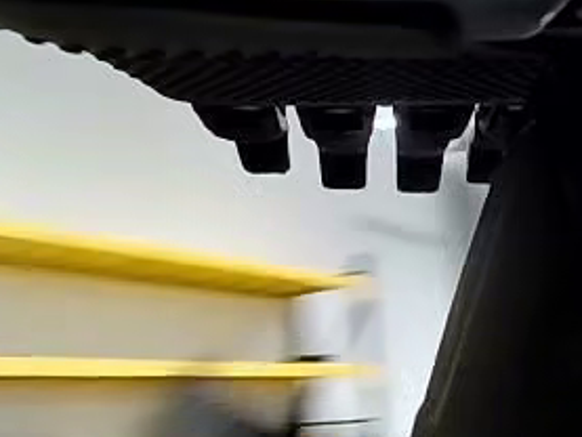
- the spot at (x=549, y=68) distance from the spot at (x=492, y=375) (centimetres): 4
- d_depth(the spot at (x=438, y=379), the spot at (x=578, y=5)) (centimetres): 3
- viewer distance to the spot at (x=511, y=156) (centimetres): 7
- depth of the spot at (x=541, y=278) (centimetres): 6
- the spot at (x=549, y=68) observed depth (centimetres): 6
